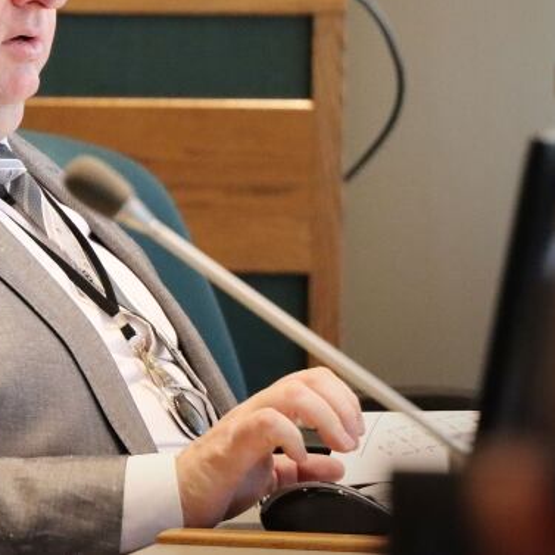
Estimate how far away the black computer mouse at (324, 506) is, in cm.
214.2
